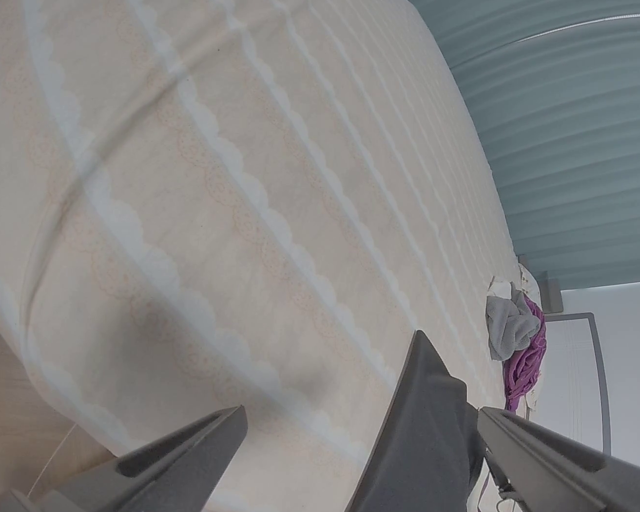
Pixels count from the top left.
- Which is further off, the spot at (234, 93) or the spot at (135, 349)?
- The spot at (234, 93).
- Next, the distance between the spot at (135, 349) and the spot at (552, 336). No need to be exact.
- Approximately 186 cm.
- Less than 62 cm from the camera: is that where the spot at (552, 336) is? Reply YES or NO.
- NO.
- How much distance lies between the spot at (186, 95) and the spot at (392, 88), point to point? No need to be exact.
- Approximately 34 cm.
- The spot at (392, 88) and the spot at (235, 137): which is further from the camera?
- The spot at (392, 88).
- Out of the spot at (411, 449) and the spot at (186, 95), which is closer in?
- The spot at (186, 95).
- How far does the spot at (235, 137) sit from the spot at (234, 93)? No need to be exact.
- Approximately 4 cm.
